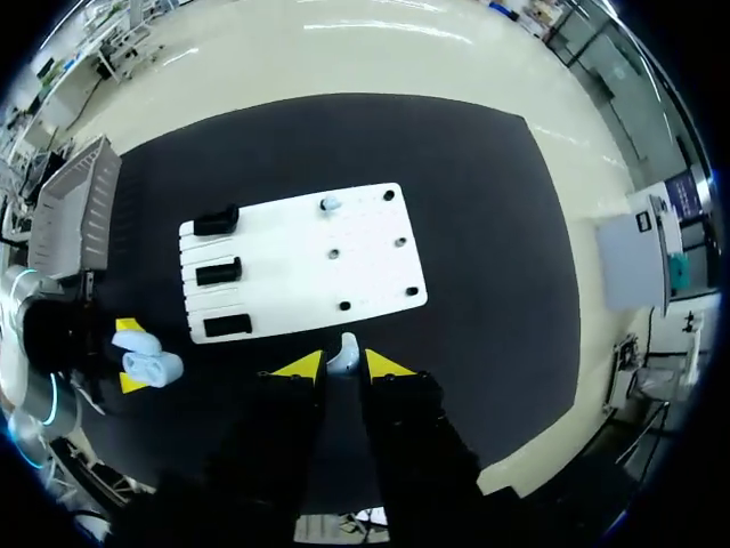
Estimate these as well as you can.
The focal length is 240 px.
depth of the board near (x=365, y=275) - 28 cm
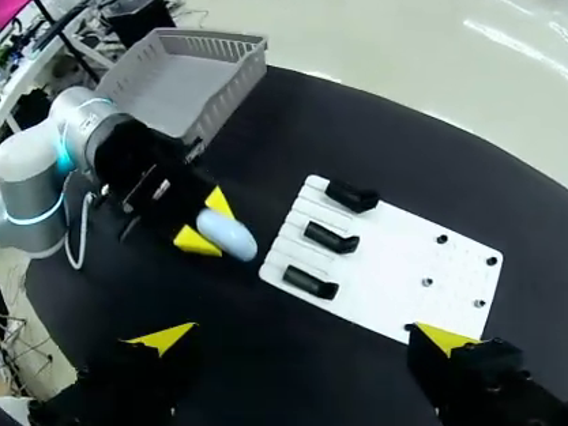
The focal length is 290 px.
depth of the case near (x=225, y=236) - 24 cm
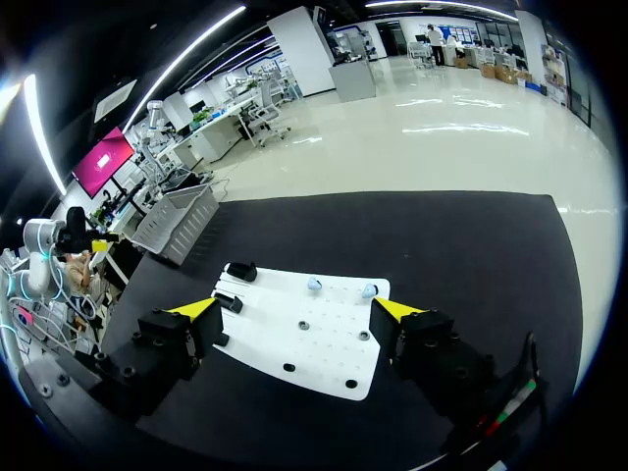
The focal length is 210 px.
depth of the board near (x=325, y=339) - 23 cm
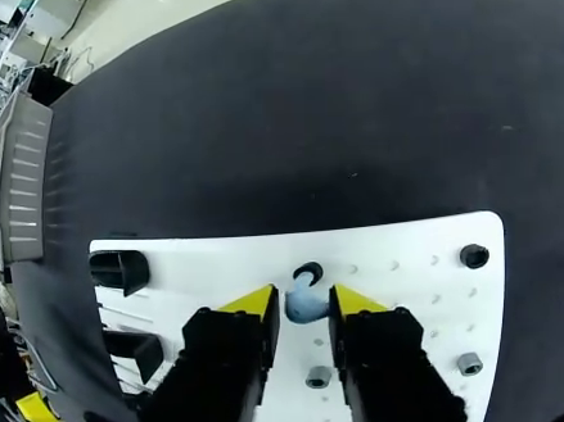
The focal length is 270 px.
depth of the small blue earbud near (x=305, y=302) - 10 cm
